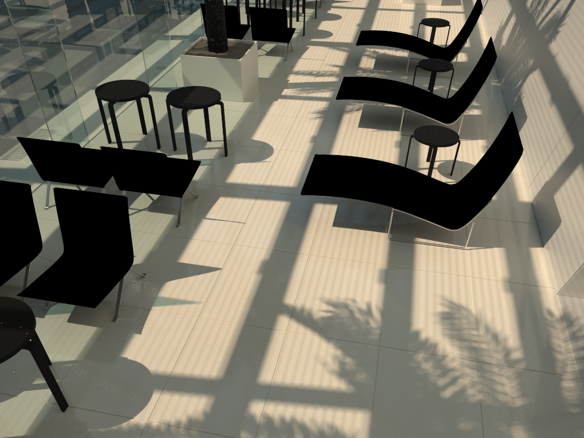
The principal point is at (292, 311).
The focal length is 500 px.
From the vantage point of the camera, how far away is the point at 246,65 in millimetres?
7957

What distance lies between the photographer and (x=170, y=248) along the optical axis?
5260 millimetres

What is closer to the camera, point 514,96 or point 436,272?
point 436,272

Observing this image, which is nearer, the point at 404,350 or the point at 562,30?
the point at 404,350

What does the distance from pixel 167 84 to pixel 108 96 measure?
2.45m

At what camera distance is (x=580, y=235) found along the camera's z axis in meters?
4.71

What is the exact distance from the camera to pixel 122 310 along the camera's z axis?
457 centimetres

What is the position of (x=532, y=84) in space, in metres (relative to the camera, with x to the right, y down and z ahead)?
(3.51, -3.31, 7.24)

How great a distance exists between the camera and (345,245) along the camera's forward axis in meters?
5.34

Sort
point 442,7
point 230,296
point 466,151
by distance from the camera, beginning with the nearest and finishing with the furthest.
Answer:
point 230,296
point 466,151
point 442,7

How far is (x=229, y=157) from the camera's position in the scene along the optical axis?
266 inches

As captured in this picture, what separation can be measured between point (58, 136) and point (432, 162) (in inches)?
183

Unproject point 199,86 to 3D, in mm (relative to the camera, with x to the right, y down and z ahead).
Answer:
(-1212, -2937, 6503)

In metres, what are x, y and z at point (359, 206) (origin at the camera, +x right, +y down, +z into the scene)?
(0.79, -1.24, 5.90)

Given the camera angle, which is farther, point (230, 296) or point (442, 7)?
point (442, 7)

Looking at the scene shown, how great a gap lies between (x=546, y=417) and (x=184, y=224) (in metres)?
4.04

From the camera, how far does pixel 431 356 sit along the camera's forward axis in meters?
4.22

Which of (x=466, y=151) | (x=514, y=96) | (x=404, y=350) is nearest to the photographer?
(x=404, y=350)

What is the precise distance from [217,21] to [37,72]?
3.24 m

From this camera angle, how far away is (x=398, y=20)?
1178cm

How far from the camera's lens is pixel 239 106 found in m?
7.98

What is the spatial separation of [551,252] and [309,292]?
2.58 m

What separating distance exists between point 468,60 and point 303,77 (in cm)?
346
